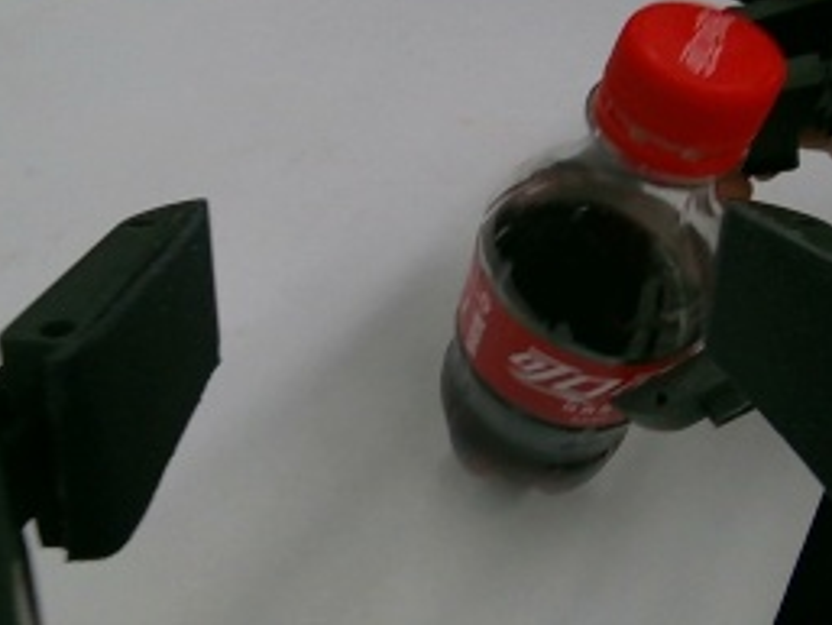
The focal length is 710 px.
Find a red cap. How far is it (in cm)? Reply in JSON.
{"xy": [691, 82], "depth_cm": 12.3}
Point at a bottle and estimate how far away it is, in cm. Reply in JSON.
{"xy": [581, 309], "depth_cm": 15.7}
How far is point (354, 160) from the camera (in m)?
0.36
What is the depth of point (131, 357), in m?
0.08
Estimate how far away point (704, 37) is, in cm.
13.1
